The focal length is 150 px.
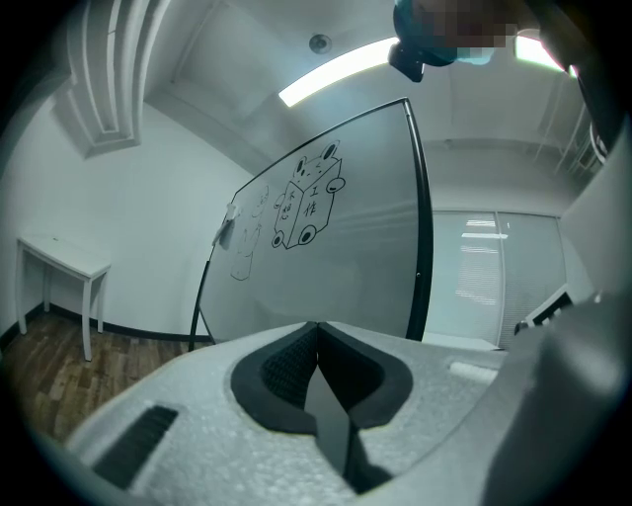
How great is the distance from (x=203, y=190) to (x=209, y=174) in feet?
0.76

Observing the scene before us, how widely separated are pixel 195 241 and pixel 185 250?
0.16 metres

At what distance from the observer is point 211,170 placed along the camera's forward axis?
1560 millimetres

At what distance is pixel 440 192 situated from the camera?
1.71 metres

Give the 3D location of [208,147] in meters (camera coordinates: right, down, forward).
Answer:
(-1.405, -1.355, 1.472)

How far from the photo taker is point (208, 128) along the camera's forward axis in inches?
56.67

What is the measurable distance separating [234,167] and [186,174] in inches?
27.11

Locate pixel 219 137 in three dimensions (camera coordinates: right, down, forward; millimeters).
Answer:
(-1371, -1612, 1599)

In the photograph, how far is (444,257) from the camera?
158.7 cm

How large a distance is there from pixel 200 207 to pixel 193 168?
498mm

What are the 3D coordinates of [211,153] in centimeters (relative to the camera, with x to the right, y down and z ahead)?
(-137.0, -128.1, 151.9)

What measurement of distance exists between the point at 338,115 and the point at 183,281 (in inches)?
117.84

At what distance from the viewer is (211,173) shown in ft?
5.13

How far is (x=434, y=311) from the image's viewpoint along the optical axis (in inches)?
58.92

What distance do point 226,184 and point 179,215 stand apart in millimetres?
747

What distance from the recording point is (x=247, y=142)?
197.0 cm

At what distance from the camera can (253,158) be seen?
2.09 meters

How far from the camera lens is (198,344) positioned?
1459 millimetres
